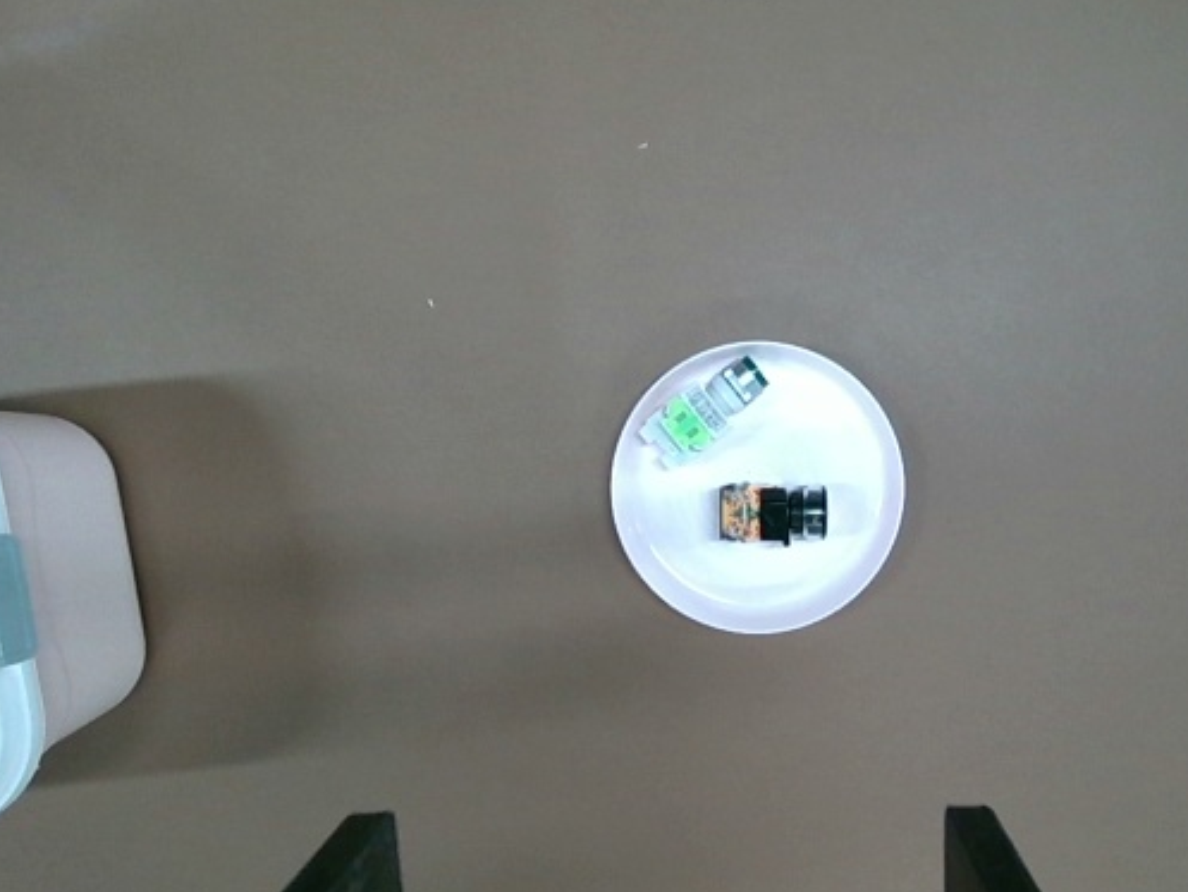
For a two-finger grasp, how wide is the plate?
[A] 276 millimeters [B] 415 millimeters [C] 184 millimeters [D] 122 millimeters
C
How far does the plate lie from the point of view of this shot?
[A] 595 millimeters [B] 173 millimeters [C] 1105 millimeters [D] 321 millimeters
A
